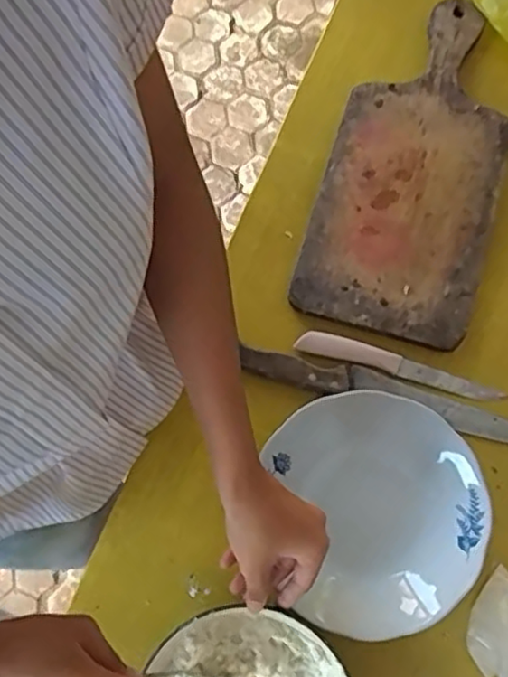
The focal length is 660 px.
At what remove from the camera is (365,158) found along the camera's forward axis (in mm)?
659

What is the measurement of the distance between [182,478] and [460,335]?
0.287 meters

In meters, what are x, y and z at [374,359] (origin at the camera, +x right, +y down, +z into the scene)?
(0.112, 0.019, 0.614)

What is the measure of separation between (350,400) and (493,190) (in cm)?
25.2

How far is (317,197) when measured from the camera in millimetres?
653

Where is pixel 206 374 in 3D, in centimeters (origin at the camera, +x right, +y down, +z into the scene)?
(-3.3, 2.5, 45.6)

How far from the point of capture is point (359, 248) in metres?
0.633

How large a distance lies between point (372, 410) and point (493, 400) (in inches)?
4.56

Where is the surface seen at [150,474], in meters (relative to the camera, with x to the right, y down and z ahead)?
(-0.092, 0.121, 0.584)

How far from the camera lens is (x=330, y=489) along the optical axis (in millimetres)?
585

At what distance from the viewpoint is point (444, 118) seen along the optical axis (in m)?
0.665

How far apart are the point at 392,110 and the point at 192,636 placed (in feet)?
1.732

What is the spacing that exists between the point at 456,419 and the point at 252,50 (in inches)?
50.45

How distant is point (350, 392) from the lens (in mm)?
589

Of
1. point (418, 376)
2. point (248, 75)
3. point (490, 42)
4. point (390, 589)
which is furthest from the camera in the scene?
point (248, 75)

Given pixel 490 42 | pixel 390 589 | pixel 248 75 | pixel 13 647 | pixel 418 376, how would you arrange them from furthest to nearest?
1. pixel 248 75
2. pixel 490 42
3. pixel 418 376
4. pixel 390 589
5. pixel 13 647

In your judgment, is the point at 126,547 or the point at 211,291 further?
the point at 126,547

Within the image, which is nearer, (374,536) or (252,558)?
(252,558)

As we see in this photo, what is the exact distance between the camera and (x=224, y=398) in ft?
1.505

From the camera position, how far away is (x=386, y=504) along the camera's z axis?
22.44 inches

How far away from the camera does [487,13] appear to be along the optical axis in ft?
2.274

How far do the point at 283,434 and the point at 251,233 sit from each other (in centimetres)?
20.4

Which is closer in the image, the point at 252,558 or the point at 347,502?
the point at 252,558
